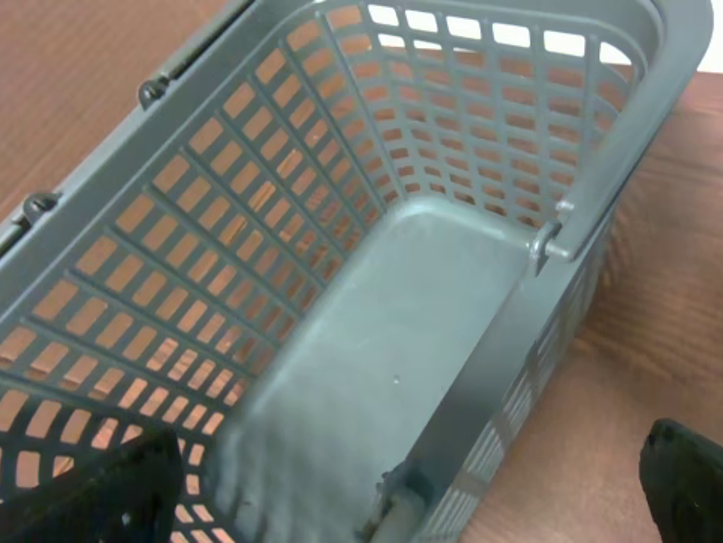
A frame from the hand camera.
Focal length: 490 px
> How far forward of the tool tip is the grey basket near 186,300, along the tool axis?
Looks like 26.0 centimetres.
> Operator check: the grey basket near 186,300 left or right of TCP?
Looks like left.
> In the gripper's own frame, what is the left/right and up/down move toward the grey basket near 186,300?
You'd move 17.4 centimetres to the left and 11.4 centimetres down.
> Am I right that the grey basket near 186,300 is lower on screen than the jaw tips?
No.
